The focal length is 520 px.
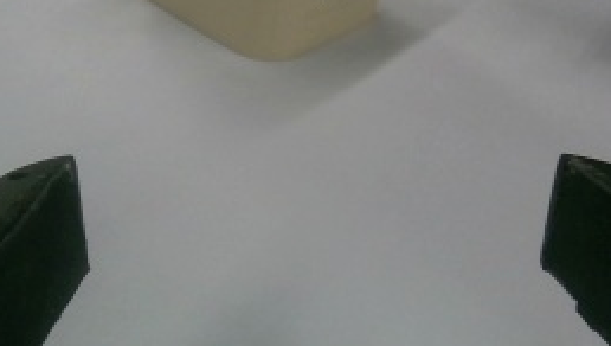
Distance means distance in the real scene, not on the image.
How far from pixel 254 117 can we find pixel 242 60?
0.06 m

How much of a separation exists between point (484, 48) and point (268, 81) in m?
0.18

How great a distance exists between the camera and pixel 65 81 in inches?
10.21

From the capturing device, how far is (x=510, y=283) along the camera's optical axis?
222 mm

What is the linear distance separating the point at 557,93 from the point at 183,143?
0.26 metres

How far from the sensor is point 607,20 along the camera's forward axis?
1.589 ft

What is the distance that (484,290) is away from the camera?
216mm

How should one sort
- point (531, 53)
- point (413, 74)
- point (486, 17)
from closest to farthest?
point (413, 74), point (531, 53), point (486, 17)

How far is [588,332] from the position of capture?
8.29 inches

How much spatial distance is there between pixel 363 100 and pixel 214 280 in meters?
0.15

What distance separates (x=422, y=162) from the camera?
27.1cm

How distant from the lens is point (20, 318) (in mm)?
70

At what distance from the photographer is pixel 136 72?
0.914ft

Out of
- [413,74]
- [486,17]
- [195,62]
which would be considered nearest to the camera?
[195,62]

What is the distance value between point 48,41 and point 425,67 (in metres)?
0.24

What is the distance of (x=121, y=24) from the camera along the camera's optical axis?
0.31 m

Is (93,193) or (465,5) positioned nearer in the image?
(93,193)

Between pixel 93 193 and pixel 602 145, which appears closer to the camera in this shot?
pixel 93 193

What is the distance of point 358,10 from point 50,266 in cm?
31.7

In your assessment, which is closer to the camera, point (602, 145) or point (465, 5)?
point (602, 145)

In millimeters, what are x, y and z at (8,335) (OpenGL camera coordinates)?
(-40, -22, -67)

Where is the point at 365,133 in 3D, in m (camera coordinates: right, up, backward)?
(0.032, 0.021, -0.279)

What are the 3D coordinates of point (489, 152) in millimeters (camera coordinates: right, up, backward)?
(99, 11, -289)
